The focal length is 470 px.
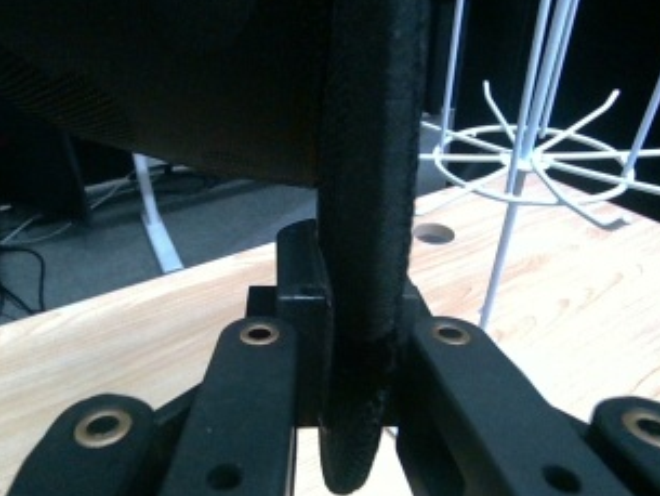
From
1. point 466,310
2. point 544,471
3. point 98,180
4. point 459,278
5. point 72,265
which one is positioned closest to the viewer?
point 544,471

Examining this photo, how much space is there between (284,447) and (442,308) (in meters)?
0.442

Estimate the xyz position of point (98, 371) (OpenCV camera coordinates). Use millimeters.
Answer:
(-206, 110, 399)

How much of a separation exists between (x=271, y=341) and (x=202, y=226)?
5.689 ft

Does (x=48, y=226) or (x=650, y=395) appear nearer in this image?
(x=650, y=395)

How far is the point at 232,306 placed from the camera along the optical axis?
473mm

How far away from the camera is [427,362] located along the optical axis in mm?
72

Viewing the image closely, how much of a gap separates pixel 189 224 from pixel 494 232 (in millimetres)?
1365

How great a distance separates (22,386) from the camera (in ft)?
1.250

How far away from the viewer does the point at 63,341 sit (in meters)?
0.427

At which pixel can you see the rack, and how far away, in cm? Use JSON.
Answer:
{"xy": [526, 157], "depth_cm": 27.2}

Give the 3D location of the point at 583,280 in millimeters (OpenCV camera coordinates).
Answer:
(264, 34, 519)

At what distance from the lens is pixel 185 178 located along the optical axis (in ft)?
6.784

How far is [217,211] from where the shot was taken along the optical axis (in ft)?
6.030

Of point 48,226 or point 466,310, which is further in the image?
point 48,226

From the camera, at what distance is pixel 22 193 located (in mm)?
1582

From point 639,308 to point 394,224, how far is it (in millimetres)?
511

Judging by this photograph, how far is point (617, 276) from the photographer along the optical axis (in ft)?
1.730
